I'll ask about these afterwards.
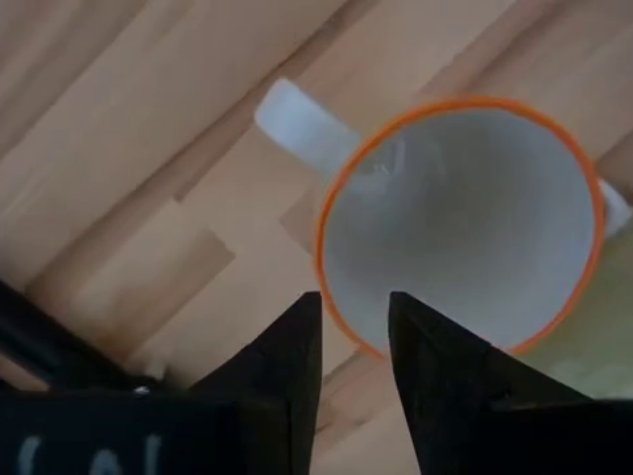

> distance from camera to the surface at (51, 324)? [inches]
9.4 in
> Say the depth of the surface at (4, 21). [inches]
7.5 in
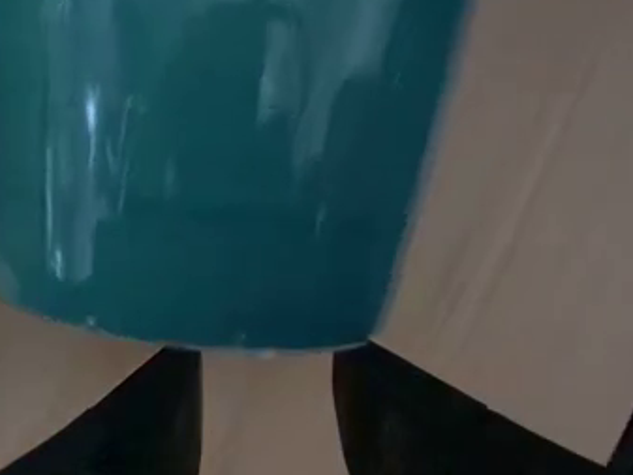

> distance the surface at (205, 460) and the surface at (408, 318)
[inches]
2.7 in
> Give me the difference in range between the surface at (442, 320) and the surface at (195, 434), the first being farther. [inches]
3.4 in
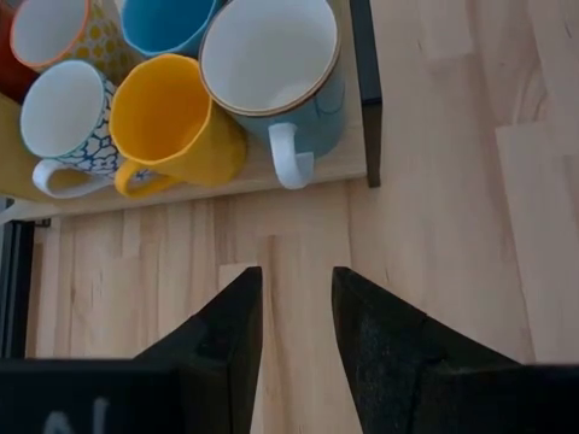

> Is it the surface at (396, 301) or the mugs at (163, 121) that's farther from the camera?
the mugs at (163, 121)
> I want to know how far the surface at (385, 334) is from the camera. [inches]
2.8 in
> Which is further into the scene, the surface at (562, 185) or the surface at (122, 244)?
the surface at (122, 244)
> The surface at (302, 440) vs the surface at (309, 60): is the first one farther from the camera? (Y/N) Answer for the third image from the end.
N
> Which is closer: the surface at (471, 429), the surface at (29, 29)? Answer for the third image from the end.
the surface at (471, 429)
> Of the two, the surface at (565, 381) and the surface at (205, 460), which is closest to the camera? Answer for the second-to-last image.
the surface at (205, 460)
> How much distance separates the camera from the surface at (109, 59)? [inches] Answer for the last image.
13.6 in
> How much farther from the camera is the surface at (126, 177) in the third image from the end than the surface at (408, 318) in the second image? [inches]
1.7 in
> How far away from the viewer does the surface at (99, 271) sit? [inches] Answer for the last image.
17.2 in
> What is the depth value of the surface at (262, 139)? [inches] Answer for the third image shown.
11.1 in
